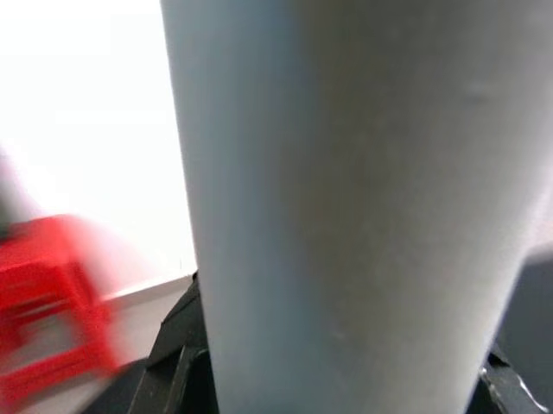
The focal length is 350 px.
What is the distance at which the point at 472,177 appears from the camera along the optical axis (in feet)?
0.137

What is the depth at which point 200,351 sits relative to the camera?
2.57 inches

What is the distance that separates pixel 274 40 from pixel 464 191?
29 millimetres

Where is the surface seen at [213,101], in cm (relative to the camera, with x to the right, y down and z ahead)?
(-0.7, -1.3, 4.2)

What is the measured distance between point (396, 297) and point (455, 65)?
30 millimetres

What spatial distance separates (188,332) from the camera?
68mm

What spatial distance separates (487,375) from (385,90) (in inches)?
2.32

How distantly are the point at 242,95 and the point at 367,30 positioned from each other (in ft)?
0.050

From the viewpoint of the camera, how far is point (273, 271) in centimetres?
4.8

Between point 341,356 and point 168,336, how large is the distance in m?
0.033

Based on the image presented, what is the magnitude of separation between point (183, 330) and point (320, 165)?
46 millimetres

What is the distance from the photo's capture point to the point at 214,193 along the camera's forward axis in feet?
0.155

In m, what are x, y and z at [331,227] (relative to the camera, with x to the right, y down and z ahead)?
(0.007, 0.003, 0.044)

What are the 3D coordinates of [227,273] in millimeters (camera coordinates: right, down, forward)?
(-7, 11, 53)

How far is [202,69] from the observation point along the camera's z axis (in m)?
0.041

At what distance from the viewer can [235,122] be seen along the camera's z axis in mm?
42

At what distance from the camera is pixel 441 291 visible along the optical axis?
0.048 metres

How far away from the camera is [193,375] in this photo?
63 mm
